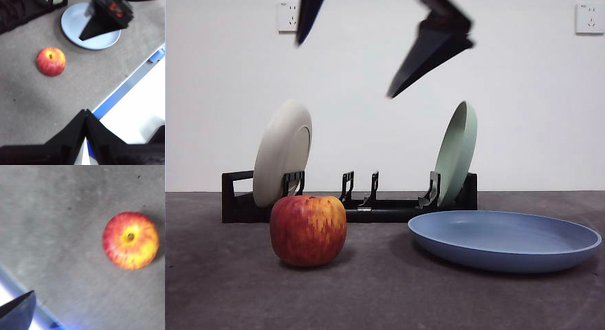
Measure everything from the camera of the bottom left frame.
Prompt: Depth reading at the apple @ (130, 240), in cm? Just the number.
Response: 24.1

Prompt: Figure out whether the apple @ (130, 240) lies left or right of the hand.
Response: right

